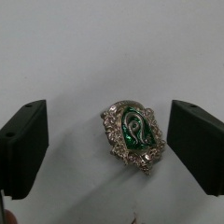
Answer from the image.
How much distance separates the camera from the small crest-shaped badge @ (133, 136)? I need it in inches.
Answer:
4.4 in
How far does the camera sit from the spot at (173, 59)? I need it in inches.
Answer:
5.4 in
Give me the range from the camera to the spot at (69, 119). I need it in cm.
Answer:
12.1 cm
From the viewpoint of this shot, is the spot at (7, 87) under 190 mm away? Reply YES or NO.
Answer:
YES
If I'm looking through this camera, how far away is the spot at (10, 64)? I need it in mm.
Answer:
132 mm
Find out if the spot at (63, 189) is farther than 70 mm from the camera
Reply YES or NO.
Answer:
YES
